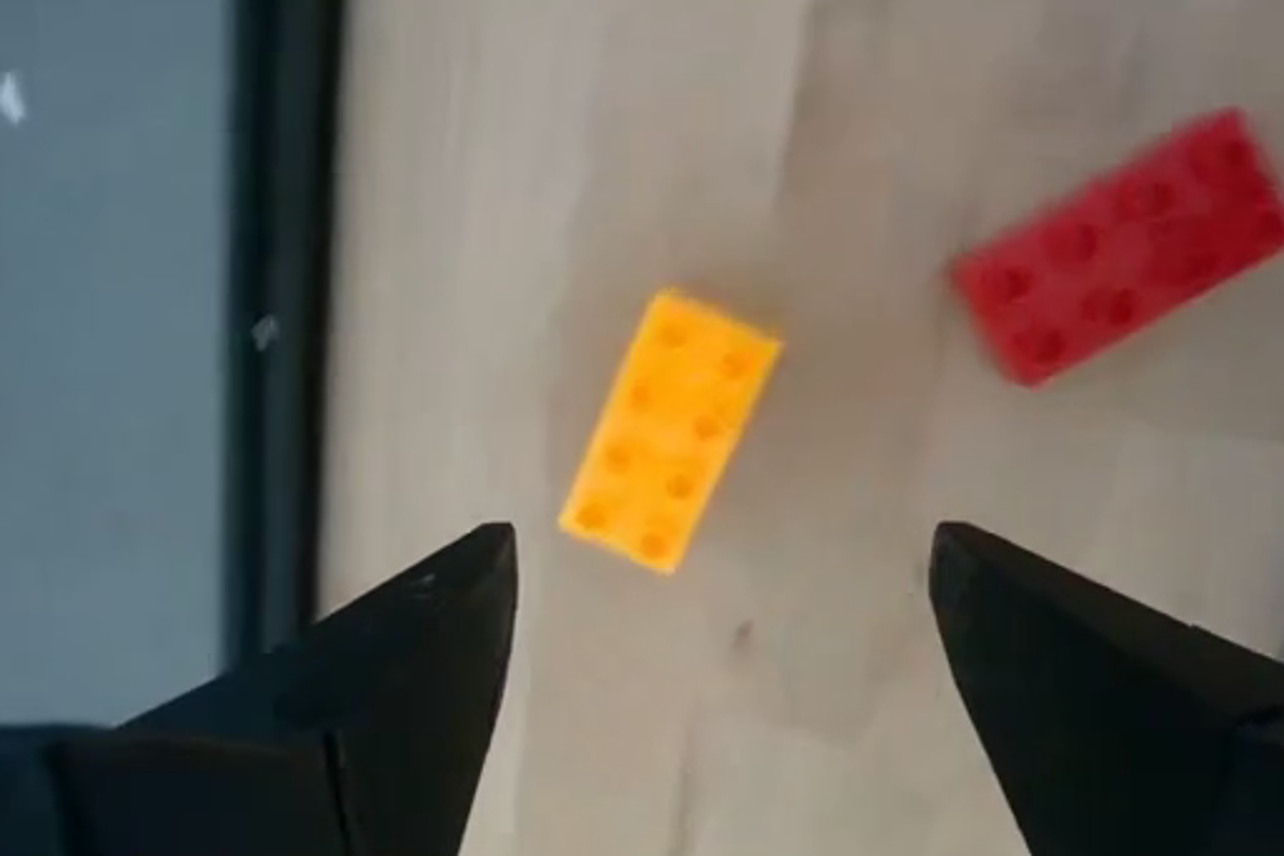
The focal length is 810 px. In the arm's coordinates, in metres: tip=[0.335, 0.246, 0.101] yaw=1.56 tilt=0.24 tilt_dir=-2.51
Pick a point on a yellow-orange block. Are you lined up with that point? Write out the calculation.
Yellow-orange block: pixel (669, 429)
Going straight down, the gripper lands at: (755, 443)
Gap right in the picture ≈ -0.019 m
Gap up in the picture ≈ 0.006 m
Picture right, in the arm's axes = (cos(yaw), sin(yaw)) = (cos(1.56), sin(1.56)) = (0.011, 1.000)
Picture up, in the arm's axes = (-sin(yaw), cos(yaw)) = (-1.000, 0.011)
Move = gap right × picture right + gap up × picture up = -0.019 × (0.011, 1.000) + 0.006 × (-1.000, 0.011) = (-0.006, -0.019) m
New position = tip + move = (0.335, 0.246) + (-0.006, -0.019) = (0.329, 0.227) m
Length of the move = √((-0.006)² + (-0.019)²) = 0.01992 m
Lined up (within 0.02 m)? 0.01992 < 0.02, so yes
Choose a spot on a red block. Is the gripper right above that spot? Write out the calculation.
Red block: pixel (1122, 216)
Going straight down, the gripper lands at: (755, 443)
Gap right in the picture ≈ 0.076 m
Gap up in the picture ≈ 0.053 m
Picture right, in the arm's axes = (cos(yaw), sin(yaw)) = (cos(1.56), sin(1.56)) = (0.011, 1.000)
Picture up, in the arm's axes = (-sin(yaw), cos(yaw)) = (-1.000, 0.011)
Move = gap right × picture right + gap up × picture up = 0.076 × (0.011, 1.000) + 0.053 × (-1.000, 0.011) = (-0.052, 0.077) m
New position = tip + move = (0.335, 0.246) + (-0.052, 0.077) = (0.283, 0.323) m
Length of the move = √((-0.052)² + 0.077²) = 0.093 m
Lined up (within 0.02 m)? 0.093 ≥ 0.02, so no
